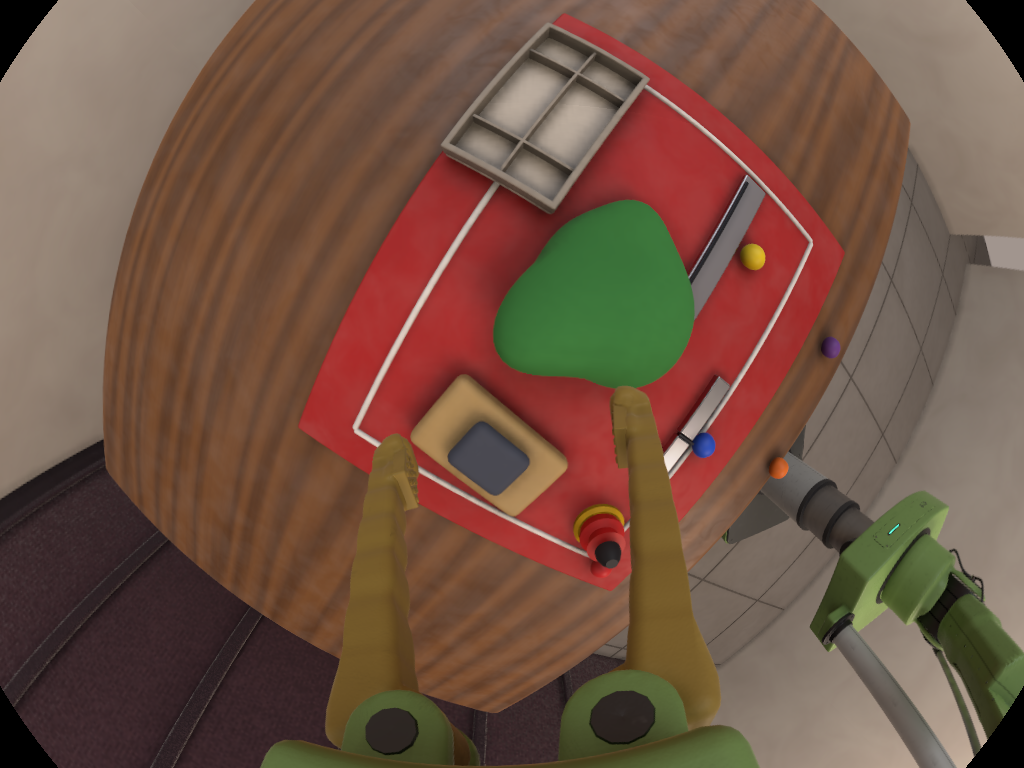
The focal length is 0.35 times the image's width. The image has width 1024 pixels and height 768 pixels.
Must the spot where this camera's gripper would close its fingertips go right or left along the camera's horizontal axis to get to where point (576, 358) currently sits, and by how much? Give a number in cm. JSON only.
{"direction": "right", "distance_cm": 4.3}

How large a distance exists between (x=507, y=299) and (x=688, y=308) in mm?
134

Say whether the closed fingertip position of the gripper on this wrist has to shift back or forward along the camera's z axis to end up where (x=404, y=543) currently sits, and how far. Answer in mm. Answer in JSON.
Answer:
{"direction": "back", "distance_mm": 66}

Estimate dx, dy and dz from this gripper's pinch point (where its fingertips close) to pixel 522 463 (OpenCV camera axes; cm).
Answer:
(0.9, 4.2, 12.4)

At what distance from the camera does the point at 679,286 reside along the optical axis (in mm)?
236

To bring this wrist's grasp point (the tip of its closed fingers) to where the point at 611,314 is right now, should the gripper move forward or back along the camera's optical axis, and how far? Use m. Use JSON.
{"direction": "forward", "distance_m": 0.057}

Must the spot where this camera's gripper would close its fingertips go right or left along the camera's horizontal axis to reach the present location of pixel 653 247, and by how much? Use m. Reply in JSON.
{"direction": "right", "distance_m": 0.107}

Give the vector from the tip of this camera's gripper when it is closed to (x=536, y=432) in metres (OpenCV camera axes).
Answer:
(0.023, 0.020, 0.150)

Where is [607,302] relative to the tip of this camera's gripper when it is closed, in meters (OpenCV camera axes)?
(0.064, -0.079, 0.058)

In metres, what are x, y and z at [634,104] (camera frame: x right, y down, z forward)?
(0.115, -0.262, 0.250)

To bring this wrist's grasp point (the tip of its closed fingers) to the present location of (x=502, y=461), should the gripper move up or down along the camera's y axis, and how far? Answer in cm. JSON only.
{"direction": "down", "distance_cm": 4.0}

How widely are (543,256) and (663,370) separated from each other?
12.3 cm

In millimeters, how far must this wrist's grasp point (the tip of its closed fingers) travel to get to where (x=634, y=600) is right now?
118

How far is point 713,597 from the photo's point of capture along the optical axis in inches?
56.41

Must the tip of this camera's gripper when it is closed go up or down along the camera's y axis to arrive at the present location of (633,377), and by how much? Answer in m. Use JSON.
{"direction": "up", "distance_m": 0.029}

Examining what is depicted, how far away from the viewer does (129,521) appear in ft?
2.204

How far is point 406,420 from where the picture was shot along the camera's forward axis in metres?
0.327

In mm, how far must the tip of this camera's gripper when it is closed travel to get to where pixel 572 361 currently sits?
86

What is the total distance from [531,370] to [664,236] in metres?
0.149

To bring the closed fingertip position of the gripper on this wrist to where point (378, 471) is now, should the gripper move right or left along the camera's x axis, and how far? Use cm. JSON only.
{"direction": "left", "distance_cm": 5.6}
